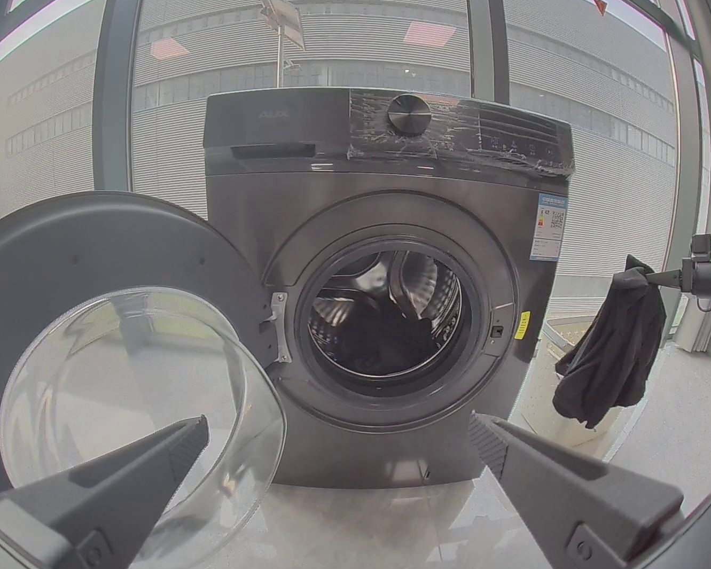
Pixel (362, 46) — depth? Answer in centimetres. 83.8
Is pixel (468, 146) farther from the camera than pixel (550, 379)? No
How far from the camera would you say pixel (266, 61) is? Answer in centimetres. 84.3
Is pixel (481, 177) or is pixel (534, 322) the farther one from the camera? pixel (534, 322)
